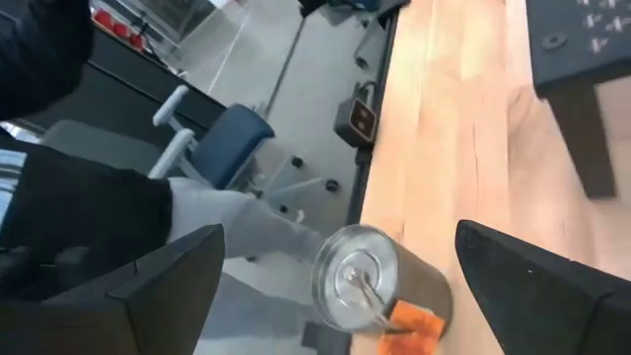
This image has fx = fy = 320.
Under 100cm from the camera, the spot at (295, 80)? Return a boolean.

False

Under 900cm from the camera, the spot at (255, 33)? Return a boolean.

True

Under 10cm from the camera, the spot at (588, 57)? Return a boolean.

False

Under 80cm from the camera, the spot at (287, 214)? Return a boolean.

False

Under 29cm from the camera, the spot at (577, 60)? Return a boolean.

True

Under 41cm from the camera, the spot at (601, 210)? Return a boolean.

True

